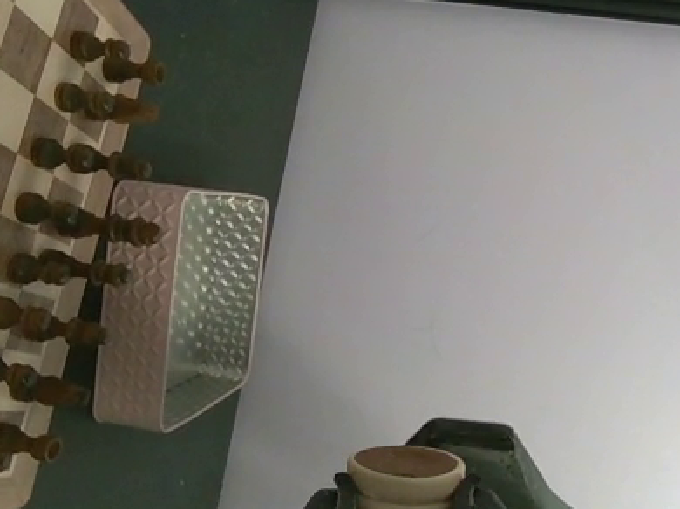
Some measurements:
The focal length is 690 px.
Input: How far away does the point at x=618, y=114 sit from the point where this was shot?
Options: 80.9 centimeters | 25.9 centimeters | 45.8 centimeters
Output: 80.9 centimeters
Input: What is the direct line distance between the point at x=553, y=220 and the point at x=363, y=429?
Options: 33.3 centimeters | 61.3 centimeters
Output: 33.3 centimeters
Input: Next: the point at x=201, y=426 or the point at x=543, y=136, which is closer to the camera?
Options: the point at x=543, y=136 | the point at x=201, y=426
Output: the point at x=201, y=426
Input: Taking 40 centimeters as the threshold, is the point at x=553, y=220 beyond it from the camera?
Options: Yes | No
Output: Yes
